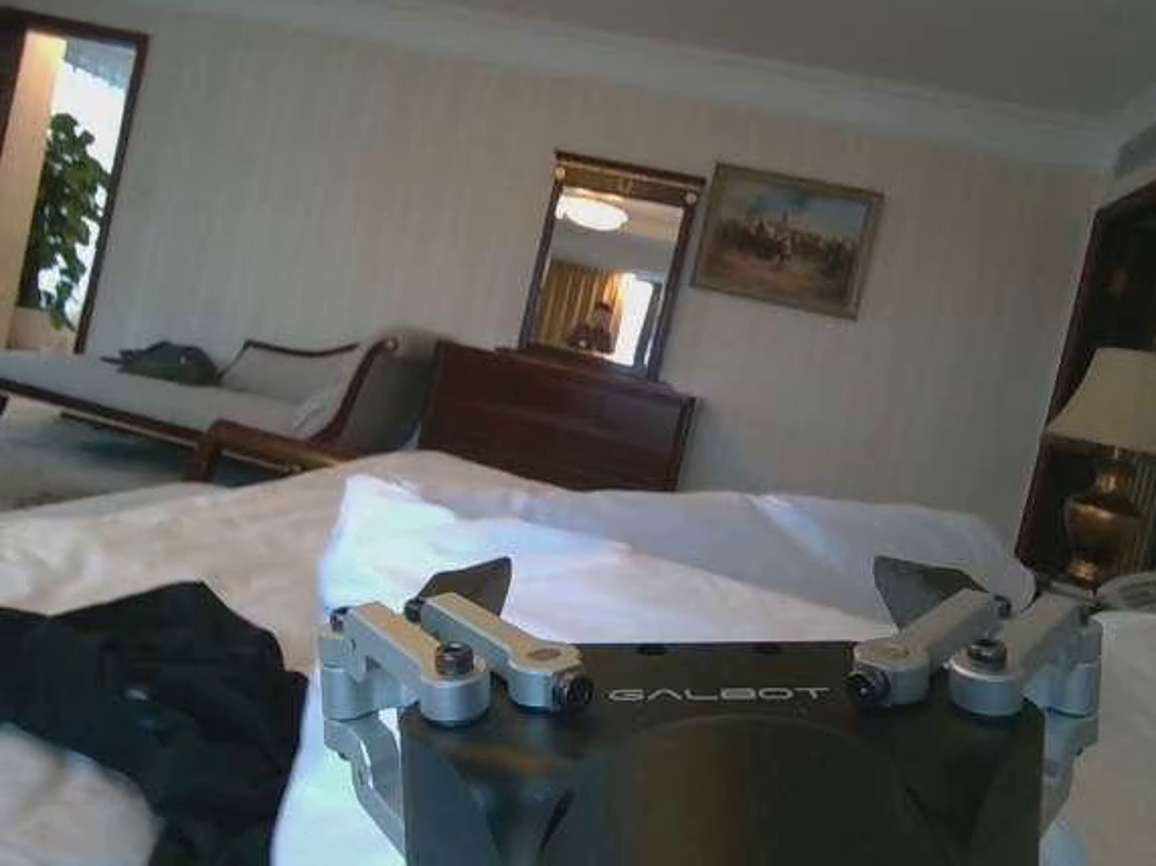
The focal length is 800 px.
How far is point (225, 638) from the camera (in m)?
0.711
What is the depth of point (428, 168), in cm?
384.8
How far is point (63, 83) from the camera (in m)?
4.219
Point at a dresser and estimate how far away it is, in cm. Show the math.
Position in the image: (533, 415)
Endpoints: (430, 396), (684, 444)
Size in the image = √((684 − 430)² + (444 − 396)²) = 258 px
Physical size ≈ 110.3 cm
Distance = focal length × physical size / size in the image = 800 × 110.3 / 258 = 342.0 cm
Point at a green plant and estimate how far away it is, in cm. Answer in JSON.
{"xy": [73, 179], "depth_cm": 484.4}
